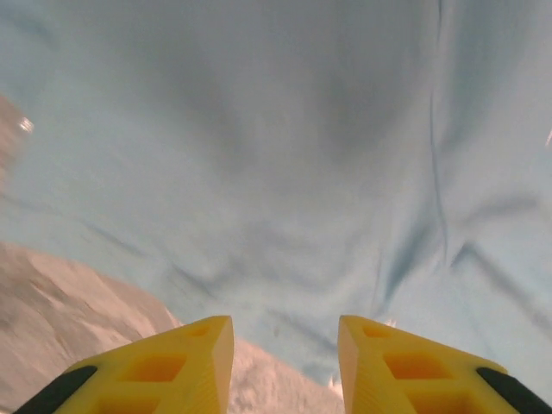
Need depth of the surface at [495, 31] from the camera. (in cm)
I'd say 14.0 cm.
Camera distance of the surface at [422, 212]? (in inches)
Around 6.8 in.
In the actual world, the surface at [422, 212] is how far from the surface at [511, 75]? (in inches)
I get 2.9 in.
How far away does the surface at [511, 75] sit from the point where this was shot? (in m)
0.149 m, roughly.
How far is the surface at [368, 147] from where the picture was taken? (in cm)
It's roughly 15.3 cm from the lens.
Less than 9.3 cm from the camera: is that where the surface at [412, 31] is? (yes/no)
No.
